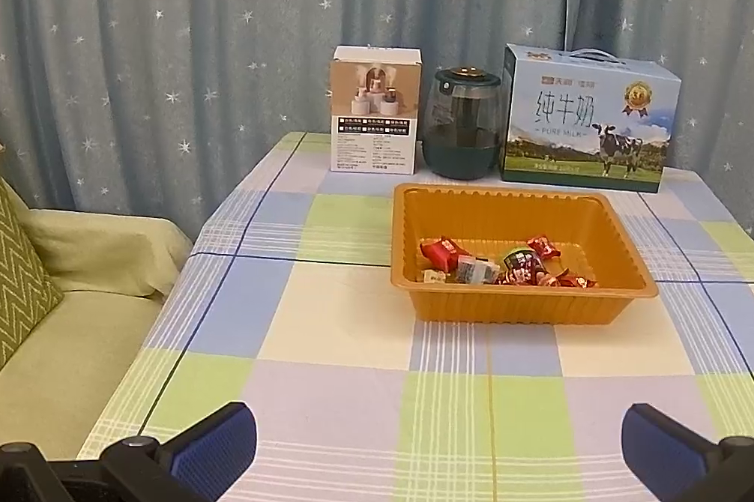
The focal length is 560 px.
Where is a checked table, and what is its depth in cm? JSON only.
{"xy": [334, 389], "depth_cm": 49.5}
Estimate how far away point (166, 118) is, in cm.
104.5
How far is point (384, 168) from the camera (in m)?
0.88
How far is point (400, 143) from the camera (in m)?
0.86
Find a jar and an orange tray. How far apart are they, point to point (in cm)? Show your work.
Jar: pixel (464, 123), depth ≈ 84.8 cm
Orange tray: pixel (521, 308), depth ≈ 57.1 cm
Offset across the image ≈ 27.2 cm
Depth offset = 84.8 - 57.1 = 27.7 cm
Straight-line distance = √(offset across the image² + depth offset²) = √(27.2² + 27.7²) = 38.8 cm
